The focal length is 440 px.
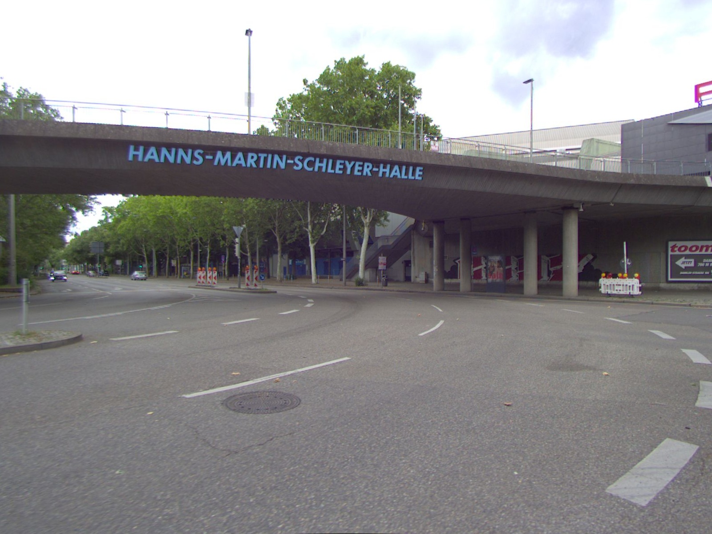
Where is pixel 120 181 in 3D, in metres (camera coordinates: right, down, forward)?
(-10.87, -3.80, 20.14)

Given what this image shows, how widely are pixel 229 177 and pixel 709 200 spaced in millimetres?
26925

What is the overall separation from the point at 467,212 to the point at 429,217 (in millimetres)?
3542

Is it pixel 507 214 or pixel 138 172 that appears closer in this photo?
pixel 138 172

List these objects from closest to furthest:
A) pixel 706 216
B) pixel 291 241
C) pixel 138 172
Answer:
pixel 138 172 → pixel 706 216 → pixel 291 241

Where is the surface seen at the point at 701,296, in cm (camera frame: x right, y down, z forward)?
(1761, 144, 2247)

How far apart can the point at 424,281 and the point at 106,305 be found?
3058 cm

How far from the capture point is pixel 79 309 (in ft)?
45.8

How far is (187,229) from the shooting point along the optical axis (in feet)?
258

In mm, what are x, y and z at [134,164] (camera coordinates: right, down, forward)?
(-8779, -3913, 17313)

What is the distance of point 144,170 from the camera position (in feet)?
59.6

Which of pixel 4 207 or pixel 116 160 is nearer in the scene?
pixel 116 160

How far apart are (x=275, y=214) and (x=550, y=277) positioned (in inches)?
1261

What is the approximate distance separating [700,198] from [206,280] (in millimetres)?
34674

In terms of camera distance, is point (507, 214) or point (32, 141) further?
point (507, 214)

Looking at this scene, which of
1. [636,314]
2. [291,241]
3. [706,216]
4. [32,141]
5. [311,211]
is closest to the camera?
[636,314]

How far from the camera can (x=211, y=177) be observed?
65.4 ft

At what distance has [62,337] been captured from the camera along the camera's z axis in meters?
7.90

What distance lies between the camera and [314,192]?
24.4 m

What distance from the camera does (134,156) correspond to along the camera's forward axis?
1707cm

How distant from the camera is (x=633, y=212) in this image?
30790 millimetres

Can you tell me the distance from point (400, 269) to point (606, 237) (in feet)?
86.8

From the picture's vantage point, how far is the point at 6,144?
15.5 m
